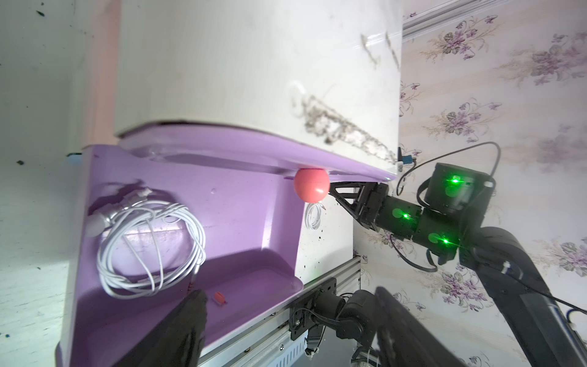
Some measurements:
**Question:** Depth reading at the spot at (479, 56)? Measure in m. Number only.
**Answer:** 0.598

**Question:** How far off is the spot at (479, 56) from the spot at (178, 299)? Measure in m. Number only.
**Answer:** 0.890

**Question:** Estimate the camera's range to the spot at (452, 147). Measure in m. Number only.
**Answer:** 0.623

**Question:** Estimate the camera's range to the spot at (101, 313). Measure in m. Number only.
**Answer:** 0.146

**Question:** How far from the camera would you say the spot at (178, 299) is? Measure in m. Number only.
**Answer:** 0.185

